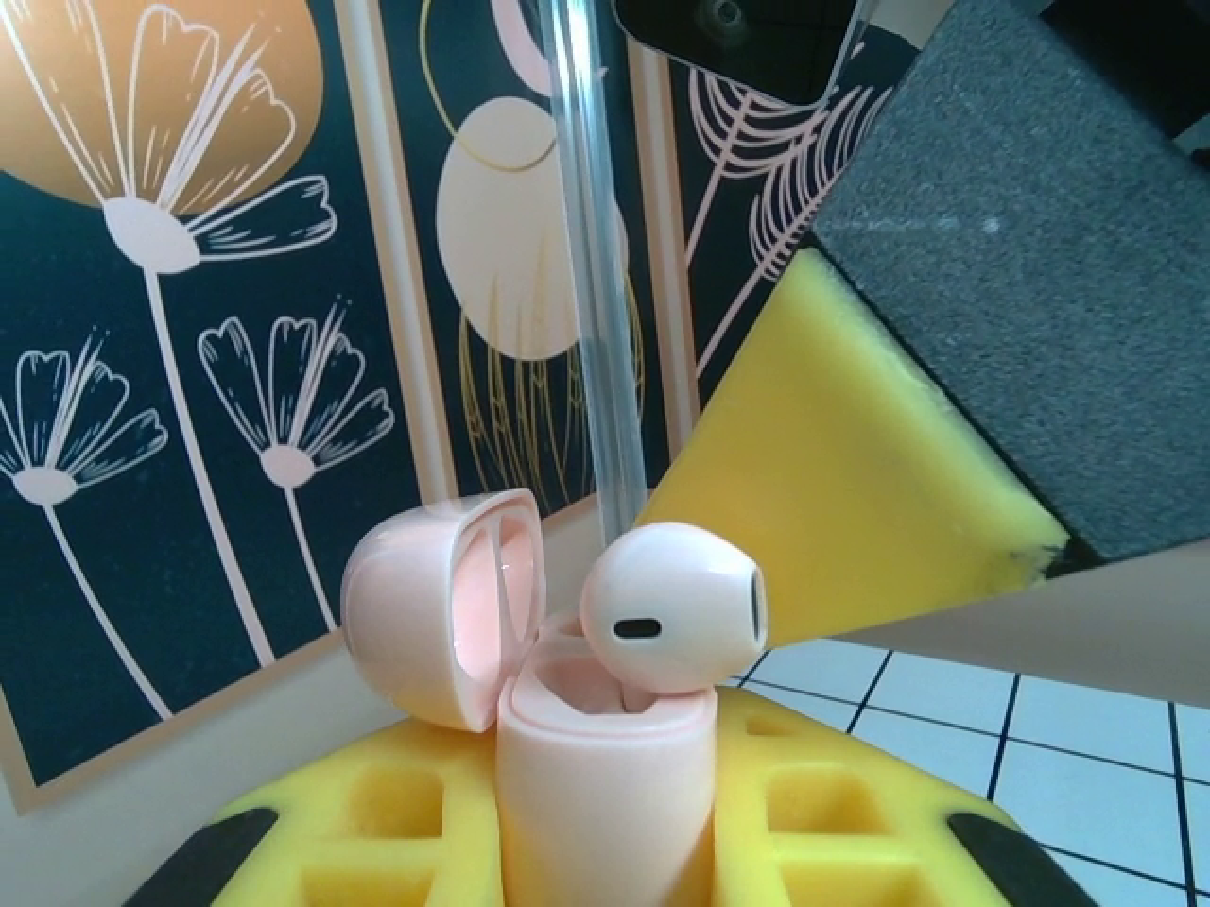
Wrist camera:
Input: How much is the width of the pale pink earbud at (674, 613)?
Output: 17 mm
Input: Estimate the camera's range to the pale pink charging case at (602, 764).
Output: 60 mm
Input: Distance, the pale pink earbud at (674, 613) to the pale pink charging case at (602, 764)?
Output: 15 mm
